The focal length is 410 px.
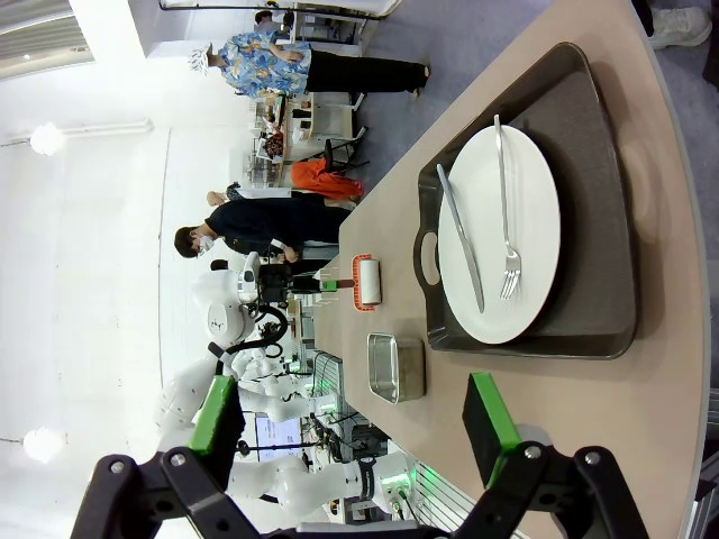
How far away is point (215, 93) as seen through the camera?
12.315 ft

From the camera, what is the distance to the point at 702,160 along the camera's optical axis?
2.750 feet

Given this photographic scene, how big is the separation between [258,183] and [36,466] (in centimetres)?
441.6

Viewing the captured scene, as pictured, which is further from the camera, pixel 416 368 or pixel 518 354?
pixel 416 368

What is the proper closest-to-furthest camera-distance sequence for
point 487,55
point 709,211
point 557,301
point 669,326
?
point 669,326 < point 557,301 < point 709,211 < point 487,55

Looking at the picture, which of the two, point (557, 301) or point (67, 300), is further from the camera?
point (67, 300)

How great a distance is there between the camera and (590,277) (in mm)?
337

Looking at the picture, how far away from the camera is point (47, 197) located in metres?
3.482

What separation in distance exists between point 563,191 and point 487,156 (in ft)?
0.431

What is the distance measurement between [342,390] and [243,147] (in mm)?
3222

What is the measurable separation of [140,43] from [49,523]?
5.447 m

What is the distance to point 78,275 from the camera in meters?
3.661

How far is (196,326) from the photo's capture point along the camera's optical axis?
13.773ft

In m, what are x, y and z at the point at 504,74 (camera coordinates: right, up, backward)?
(0.182, 0.255, -0.450)

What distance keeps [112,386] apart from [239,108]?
3374 mm

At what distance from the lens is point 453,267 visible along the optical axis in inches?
22.19

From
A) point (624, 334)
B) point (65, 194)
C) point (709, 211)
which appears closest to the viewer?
point (624, 334)

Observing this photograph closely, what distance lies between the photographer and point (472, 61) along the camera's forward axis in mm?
1954

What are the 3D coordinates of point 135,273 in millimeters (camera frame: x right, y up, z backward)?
(-2418, 31, -3912)

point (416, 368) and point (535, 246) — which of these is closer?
point (535, 246)

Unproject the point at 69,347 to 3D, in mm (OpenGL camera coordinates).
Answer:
(-3209, -783, -3626)

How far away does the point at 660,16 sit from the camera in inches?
30.15

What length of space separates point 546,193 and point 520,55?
0.187 metres
